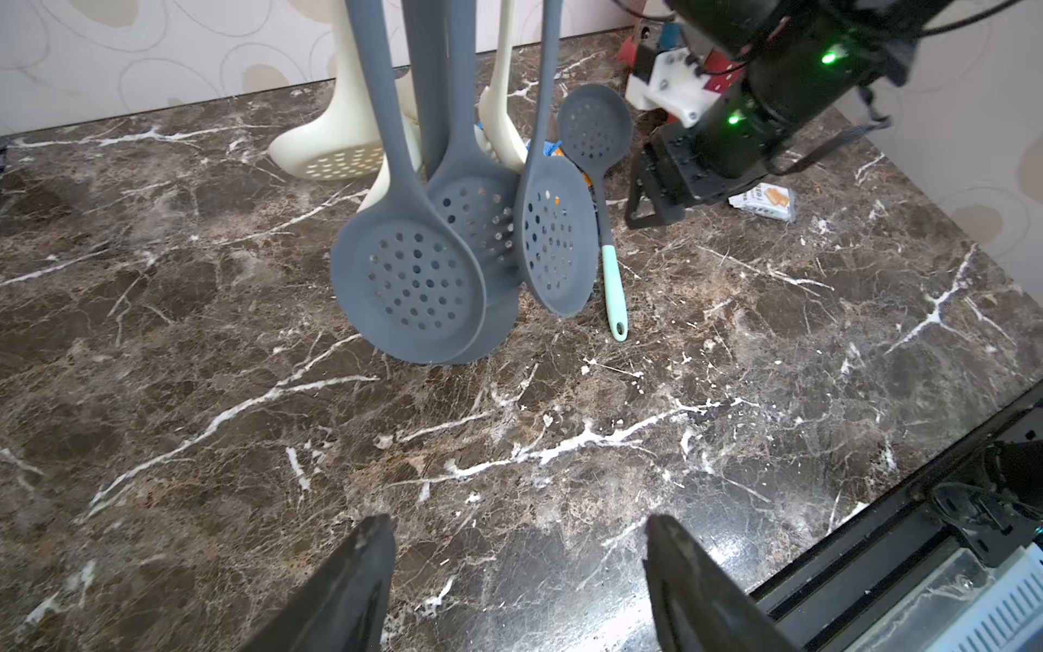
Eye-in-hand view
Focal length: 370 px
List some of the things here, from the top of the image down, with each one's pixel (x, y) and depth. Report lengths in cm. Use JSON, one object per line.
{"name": "skimmer with mint handle", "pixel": [595, 124], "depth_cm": 48.6}
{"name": "cream slotted spoon", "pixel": [344, 142], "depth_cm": 23.0}
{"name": "gray slotted spoon", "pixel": [474, 194], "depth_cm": 24.2}
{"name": "gray slotted spoon", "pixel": [555, 245], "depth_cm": 26.9}
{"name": "gray slotted spoon", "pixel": [406, 281], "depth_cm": 24.0}

